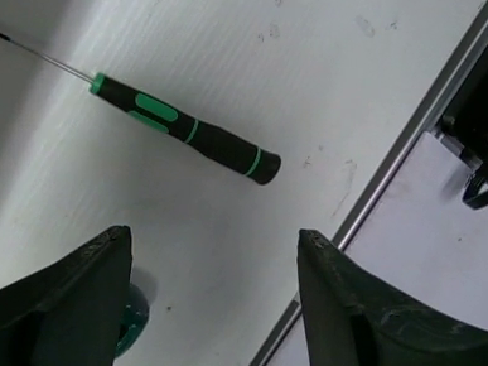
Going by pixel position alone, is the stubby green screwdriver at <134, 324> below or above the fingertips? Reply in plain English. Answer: The stubby green screwdriver at <134, 324> appears below the fingertips in the picture.
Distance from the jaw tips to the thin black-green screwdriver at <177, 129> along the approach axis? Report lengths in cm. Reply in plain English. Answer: The forward distance from the fingertips along the tool axis to the thin black-green screwdriver at <177, 129> is 8.5 centimetres.
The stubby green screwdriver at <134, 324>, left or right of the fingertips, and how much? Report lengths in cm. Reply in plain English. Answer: Lining my fingers up with the stubby green screwdriver at <134, 324> takes a sideways move of 4.0 centimetres left.
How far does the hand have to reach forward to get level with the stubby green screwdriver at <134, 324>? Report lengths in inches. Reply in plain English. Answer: The remaining forward travel before the fingers are even with the stubby green screwdriver at <134, 324> is 0.6 inches.
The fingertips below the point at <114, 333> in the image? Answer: No.
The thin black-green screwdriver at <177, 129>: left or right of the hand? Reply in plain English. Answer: To center on the thin black-green screwdriver at <177, 129>, the arm must translate left.
